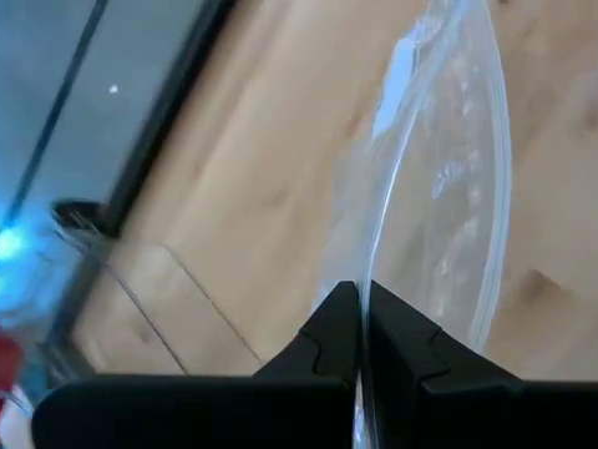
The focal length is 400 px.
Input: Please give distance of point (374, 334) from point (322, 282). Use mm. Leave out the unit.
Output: 236
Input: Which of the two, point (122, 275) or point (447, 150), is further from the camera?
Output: point (122, 275)
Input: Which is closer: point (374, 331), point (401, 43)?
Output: point (374, 331)
